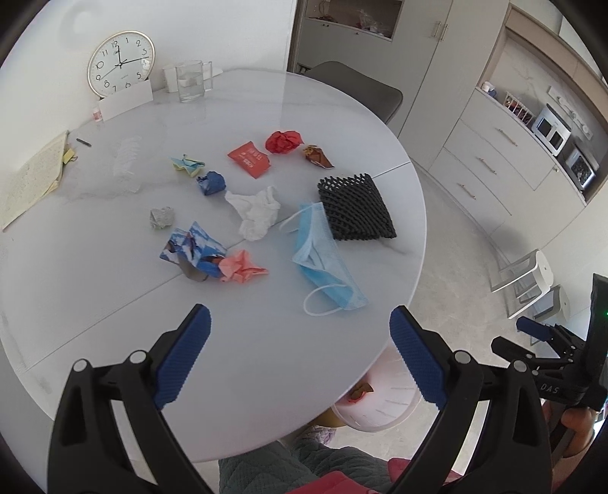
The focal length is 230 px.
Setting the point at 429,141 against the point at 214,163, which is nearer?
the point at 214,163

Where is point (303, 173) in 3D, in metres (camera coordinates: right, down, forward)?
(0.007, -0.137, 0.418)

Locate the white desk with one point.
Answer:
[95, 312]

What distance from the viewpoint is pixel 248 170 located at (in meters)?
0.40

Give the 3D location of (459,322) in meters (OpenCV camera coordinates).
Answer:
(0.939, 0.442, 1.090)

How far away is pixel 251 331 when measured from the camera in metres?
0.26

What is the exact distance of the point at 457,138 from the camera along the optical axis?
134.5cm

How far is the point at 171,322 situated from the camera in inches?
9.85

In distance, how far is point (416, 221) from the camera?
1.306 feet

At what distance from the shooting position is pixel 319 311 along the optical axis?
0.946ft

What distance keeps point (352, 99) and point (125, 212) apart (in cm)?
73.8

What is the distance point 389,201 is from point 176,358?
422 mm

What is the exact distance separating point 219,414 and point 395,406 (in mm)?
466

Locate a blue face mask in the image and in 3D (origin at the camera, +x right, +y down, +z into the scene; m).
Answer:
(323, 251), at (0.034, 0.006, 0.336)

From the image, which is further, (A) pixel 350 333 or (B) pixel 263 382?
(A) pixel 350 333

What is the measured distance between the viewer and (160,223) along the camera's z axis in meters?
0.30

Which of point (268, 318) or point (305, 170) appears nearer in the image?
point (268, 318)

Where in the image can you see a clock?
(121, 63)

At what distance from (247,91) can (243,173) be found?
42.3 centimetres

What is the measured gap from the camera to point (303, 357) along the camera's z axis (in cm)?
25.5
